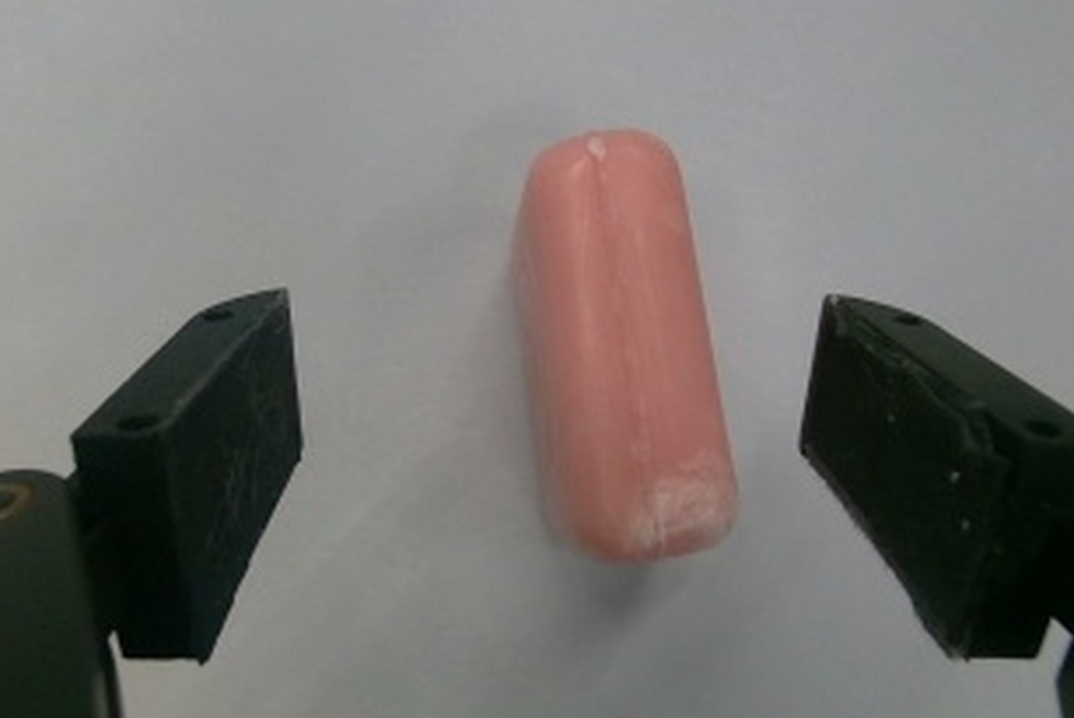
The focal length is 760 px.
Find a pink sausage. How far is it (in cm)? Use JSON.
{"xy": [620, 355], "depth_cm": 13.1}
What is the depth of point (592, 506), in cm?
12.6
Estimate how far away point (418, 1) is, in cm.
20.1
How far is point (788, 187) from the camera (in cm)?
19.5
